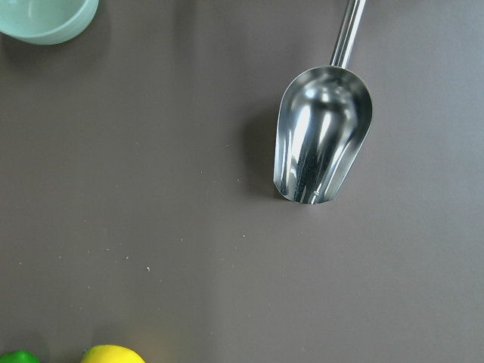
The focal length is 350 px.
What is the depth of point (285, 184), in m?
0.382
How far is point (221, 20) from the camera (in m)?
0.420
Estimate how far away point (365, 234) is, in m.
0.388
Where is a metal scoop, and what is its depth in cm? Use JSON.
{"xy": [325, 111], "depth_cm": 37.9}
